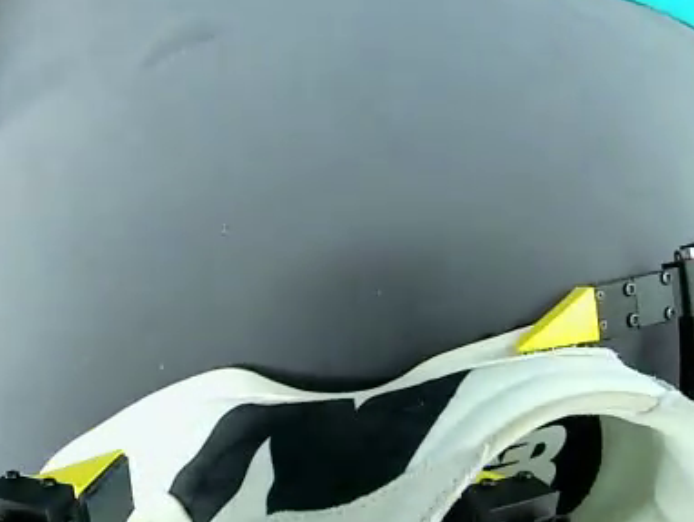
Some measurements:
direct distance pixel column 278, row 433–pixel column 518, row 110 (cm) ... 19.0
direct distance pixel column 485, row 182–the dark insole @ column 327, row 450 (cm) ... 13.9
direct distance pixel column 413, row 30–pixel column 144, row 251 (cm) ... 18.6
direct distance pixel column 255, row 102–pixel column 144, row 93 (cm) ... 6.7
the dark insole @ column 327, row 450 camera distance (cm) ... 9.6
